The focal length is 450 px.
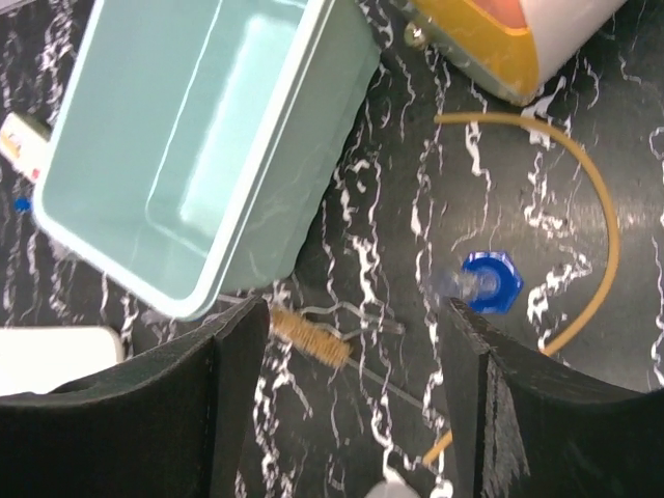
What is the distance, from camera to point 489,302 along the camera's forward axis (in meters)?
0.368

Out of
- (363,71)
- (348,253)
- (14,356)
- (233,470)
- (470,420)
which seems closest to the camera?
(470,420)

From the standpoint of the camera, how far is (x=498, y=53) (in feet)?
0.794

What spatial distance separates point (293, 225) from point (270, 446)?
23.3 cm

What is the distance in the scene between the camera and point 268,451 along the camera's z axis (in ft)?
1.531

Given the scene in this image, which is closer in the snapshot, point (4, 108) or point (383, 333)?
point (383, 333)

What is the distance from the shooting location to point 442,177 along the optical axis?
39.4 cm

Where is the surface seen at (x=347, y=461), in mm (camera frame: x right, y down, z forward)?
(15, 202, 426)

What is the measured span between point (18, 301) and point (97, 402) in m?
0.724

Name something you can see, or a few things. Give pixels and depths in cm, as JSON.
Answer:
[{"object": "teal bin", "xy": [171, 135], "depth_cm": 48.3}, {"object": "tan brush", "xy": [308, 337], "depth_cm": 42.7}, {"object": "small blue cap", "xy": [491, 282], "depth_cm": 36.3}]

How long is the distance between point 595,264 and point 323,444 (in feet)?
0.978

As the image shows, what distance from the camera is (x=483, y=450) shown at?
0.277 feet

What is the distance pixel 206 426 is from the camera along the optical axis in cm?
9.5

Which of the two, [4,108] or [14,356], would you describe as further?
[4,108]

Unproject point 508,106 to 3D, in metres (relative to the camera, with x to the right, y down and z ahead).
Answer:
(0.151, -0.121, 0.370)

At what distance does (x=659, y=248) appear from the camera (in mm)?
315

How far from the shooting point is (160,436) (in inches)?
2.96

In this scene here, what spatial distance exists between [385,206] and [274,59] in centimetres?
20.1
